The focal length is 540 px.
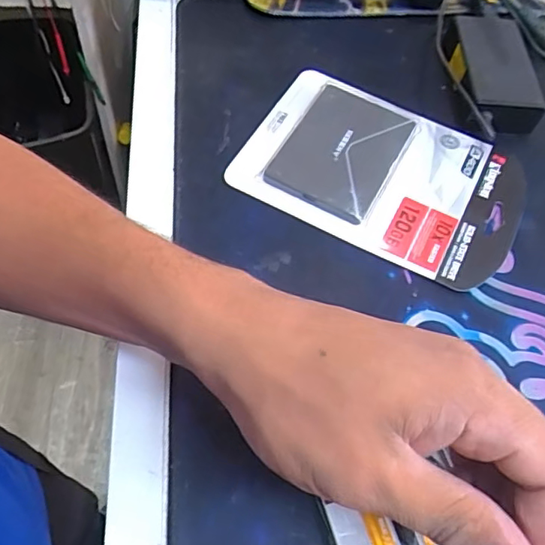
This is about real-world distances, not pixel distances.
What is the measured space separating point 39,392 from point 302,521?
1269 millimetres

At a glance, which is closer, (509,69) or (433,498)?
(433,498)

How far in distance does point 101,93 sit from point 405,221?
1.051 meters

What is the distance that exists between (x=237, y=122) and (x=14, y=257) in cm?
18.4

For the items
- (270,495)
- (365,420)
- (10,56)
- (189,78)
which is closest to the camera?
(365,420)

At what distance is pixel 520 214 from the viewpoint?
1.157ft

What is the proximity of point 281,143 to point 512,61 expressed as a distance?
0.609ft

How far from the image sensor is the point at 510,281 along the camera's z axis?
32.6cm

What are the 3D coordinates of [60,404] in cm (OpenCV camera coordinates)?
(-52.5, 32.6, 133.6)

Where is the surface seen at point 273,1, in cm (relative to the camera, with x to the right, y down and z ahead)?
(0.1, -21.5, 43.6)

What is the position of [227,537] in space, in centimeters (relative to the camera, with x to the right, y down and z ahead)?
(-2.0, 12.1, 24.6)

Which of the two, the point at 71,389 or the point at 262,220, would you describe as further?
the point at 71,389

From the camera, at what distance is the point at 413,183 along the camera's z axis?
0.358 meters

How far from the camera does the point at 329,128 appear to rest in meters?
0.370

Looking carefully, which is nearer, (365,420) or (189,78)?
(365,420)

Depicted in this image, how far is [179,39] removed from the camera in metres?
0.413

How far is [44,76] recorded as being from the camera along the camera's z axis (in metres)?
1.163

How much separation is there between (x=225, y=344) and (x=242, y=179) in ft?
0.602

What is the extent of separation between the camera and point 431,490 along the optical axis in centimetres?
17.4

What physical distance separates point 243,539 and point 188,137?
0.248 metres

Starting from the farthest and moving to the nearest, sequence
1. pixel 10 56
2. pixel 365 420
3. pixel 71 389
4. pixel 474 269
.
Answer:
pixel 71 389, pixel 10 56, pixel 474 269, pixel 365 420

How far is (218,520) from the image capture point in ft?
0.817

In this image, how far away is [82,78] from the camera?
117.4 centimetres
